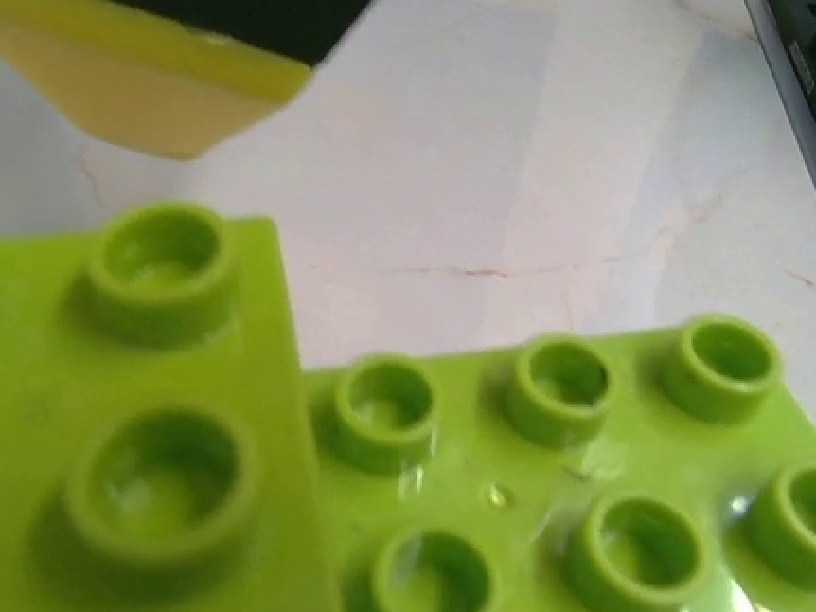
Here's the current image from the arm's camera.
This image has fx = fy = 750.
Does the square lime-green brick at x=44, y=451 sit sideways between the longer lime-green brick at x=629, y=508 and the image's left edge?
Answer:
Yes.
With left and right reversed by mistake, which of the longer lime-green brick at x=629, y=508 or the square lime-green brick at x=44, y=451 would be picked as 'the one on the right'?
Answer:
The square lime-green brick.
